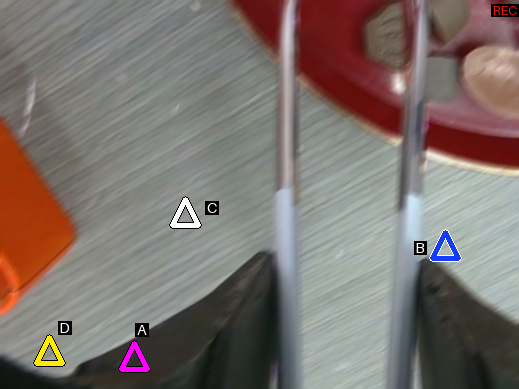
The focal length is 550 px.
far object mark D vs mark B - Mark D.
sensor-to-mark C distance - 10.1 inches.
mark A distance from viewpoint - 3.2 inches.
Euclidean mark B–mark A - 7.6 inches.
